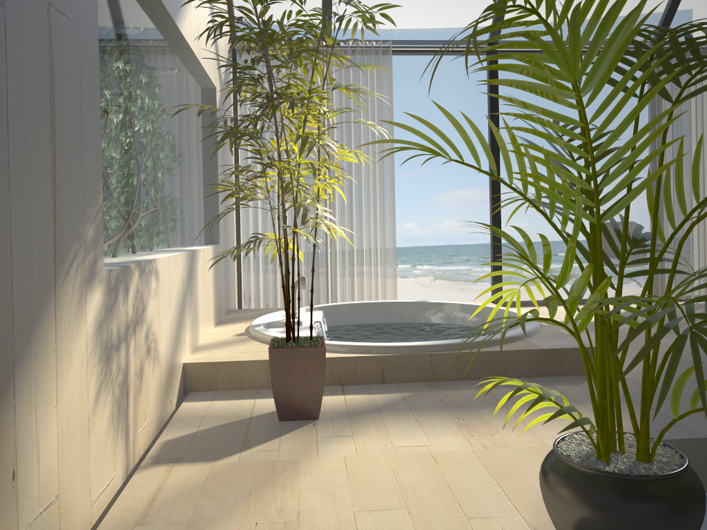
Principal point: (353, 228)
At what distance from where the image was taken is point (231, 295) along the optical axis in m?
4.34

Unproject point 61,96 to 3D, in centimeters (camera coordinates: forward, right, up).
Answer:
(132, -63, 28)

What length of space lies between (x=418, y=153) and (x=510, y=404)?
43.3ft

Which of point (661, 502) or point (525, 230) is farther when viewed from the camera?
point (525, 230)

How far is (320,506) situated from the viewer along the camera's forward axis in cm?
151

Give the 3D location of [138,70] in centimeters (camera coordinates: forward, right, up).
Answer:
(215, -76, 56)

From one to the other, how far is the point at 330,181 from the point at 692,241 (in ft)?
12.8

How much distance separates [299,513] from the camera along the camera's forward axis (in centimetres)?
148

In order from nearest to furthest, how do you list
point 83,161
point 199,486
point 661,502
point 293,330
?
point 661,502
point 83,161
point 199,486
point 293,330

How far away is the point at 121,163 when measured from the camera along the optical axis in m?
1.92

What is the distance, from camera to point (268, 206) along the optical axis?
468cm

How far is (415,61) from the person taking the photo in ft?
49.9

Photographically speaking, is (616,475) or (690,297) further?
(690,297)

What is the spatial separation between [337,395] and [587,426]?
95 cm

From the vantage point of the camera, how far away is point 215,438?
2008 millimetres

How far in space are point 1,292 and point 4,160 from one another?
0.23 m

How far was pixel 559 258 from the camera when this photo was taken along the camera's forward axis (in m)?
14.9

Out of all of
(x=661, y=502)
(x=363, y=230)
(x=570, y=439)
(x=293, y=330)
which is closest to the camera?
(x=661, y=502)

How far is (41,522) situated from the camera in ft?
3.88

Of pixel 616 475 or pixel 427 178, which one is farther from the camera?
pixel 427 178

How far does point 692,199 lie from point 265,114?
4.10m

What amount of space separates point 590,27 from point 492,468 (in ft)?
4.01

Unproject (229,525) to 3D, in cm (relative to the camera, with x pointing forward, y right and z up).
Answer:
(142, -29, -69)
